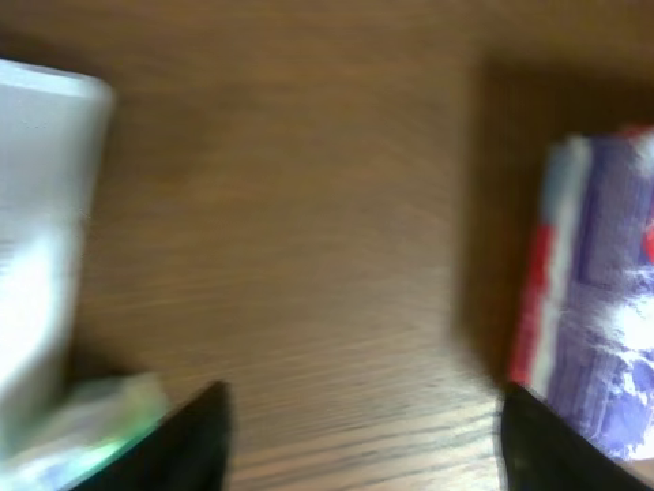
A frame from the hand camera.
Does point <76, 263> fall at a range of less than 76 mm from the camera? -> no
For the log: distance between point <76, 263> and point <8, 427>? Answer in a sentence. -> Point <76, 263> and point <8, 427> sit about 55 mm from each other.
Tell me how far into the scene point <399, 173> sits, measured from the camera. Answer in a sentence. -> Point <399, 173> sits 185 mm from the camera.
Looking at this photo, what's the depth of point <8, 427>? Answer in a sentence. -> The distance between the lens and point <8, 427> is 143 mm.
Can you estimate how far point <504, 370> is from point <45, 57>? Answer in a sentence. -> The direct distance between point <45, 57> and point <504, 370> works out to 223 mm.
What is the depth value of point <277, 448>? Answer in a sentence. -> The depth at point <277, 448> is 186 mm.
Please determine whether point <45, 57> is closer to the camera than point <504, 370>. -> yes
